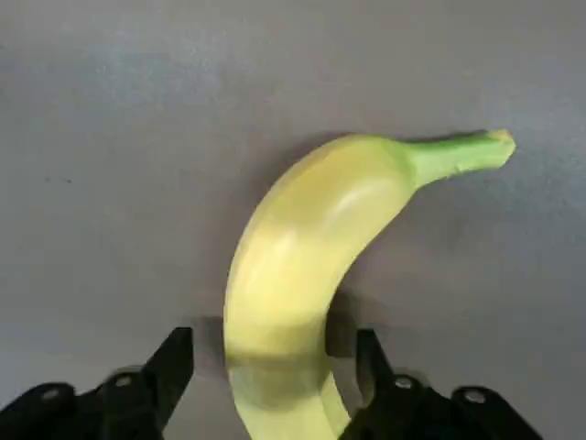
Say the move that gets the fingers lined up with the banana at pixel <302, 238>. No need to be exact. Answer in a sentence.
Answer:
The move is 11 millimetres right and 51 millimetres up.
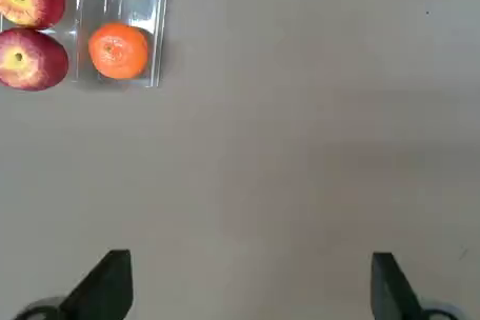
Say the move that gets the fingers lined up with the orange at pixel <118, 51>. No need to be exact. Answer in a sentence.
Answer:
The move is 201 millimetres left and 99 millimetres up.
